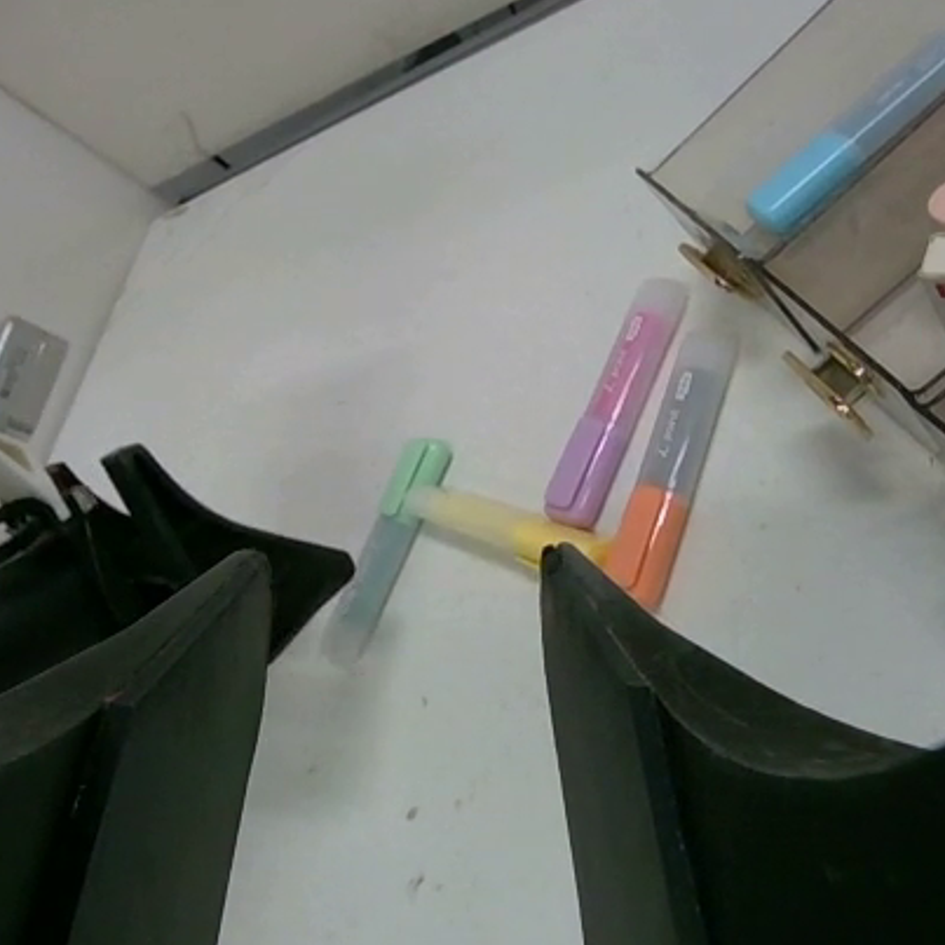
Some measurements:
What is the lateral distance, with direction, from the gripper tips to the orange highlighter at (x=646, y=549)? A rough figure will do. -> right 8 cm
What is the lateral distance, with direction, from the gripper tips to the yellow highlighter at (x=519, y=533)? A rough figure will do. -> right 4 cm
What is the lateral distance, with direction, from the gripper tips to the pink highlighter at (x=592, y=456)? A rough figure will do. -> right 7 cm
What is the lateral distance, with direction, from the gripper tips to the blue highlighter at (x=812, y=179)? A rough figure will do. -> right 15 cm
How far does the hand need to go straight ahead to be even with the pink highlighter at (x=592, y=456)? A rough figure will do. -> 16 cm
